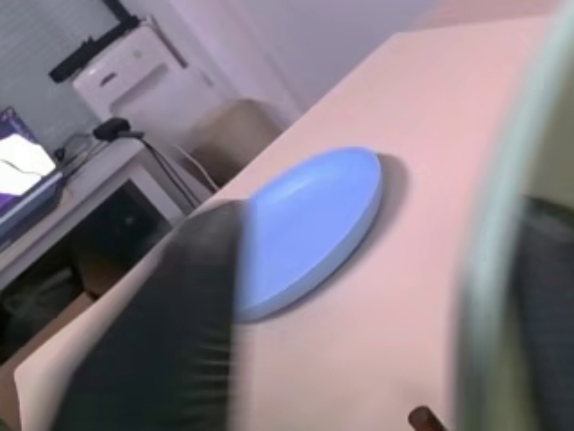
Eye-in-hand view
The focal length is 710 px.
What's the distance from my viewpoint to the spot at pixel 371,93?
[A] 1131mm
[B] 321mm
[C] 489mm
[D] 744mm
D
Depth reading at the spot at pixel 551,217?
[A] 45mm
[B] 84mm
B
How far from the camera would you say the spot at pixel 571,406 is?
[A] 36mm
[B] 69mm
B
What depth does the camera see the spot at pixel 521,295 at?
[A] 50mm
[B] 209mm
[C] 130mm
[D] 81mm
D
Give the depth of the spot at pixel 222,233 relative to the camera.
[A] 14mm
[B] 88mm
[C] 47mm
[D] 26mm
B
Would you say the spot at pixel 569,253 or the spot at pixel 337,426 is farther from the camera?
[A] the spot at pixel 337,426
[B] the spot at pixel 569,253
A
